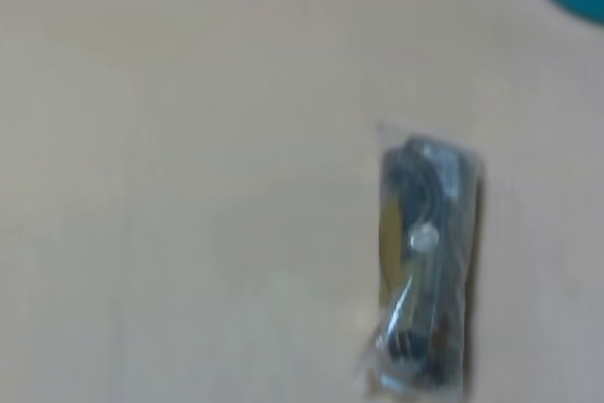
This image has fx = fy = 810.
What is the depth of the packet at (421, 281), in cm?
36.3
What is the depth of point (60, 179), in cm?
42.5
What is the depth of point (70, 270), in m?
0.400
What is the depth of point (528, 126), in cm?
41.9
